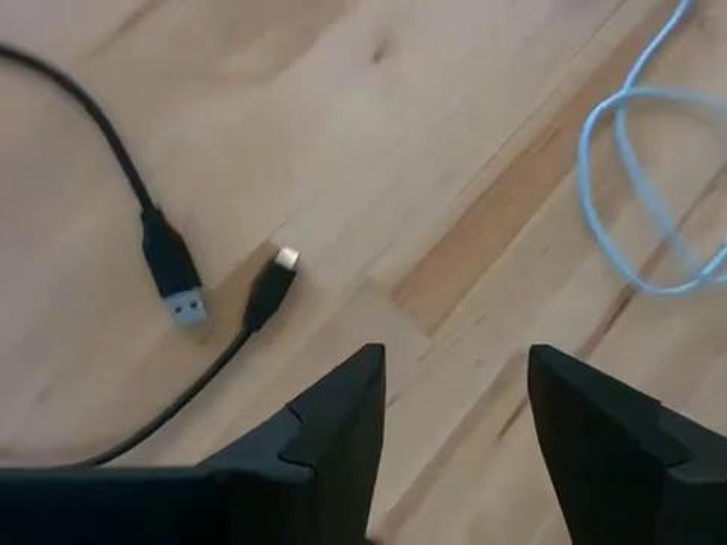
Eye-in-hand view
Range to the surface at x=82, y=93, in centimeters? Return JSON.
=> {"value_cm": 18.3}
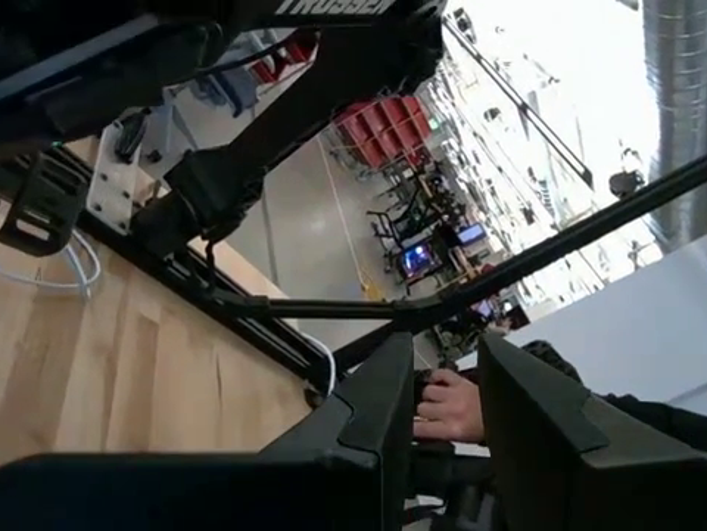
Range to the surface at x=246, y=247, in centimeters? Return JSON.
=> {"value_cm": 283.5}
